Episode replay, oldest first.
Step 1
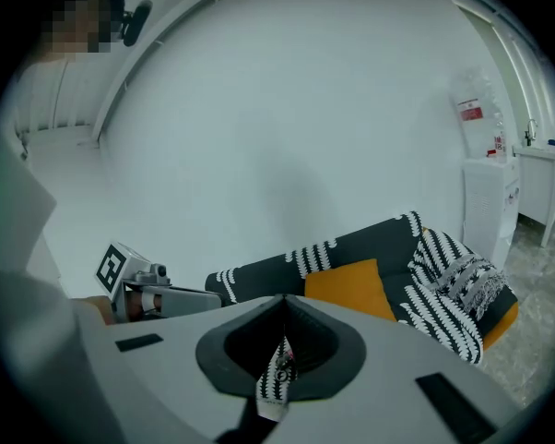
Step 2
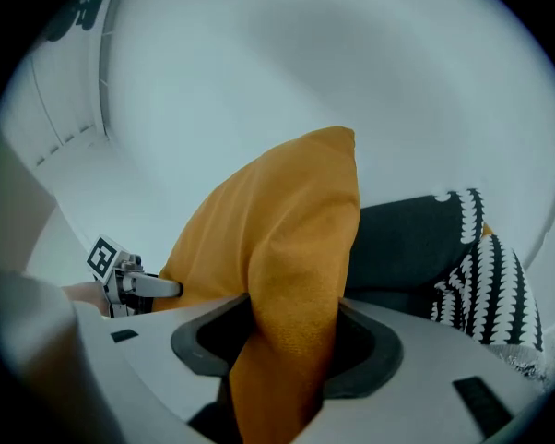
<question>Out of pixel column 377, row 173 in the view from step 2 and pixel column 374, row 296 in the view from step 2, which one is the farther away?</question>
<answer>pixel column 374, row 296 in the view from step 2</answer>
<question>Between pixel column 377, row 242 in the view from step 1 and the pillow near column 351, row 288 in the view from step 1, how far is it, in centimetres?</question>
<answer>29.3 cm</answer>
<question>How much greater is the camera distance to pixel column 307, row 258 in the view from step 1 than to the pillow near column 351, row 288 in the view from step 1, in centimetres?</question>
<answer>22.4 cm</answer>
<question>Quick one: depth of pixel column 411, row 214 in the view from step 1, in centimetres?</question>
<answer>57.7 cm</answer>
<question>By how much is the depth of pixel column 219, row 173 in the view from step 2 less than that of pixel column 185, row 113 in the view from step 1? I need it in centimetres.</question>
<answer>10.3 cm</answer>
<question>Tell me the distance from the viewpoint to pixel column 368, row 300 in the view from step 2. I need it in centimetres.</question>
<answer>39.6 cm</answer>
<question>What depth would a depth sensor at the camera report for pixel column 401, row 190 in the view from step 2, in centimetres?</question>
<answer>29.7 cm</answer>
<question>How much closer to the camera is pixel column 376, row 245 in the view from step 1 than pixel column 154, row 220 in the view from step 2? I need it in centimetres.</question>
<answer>65.1 cm</answer>
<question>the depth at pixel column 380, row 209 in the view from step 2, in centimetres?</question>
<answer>34.2 cm</answer>
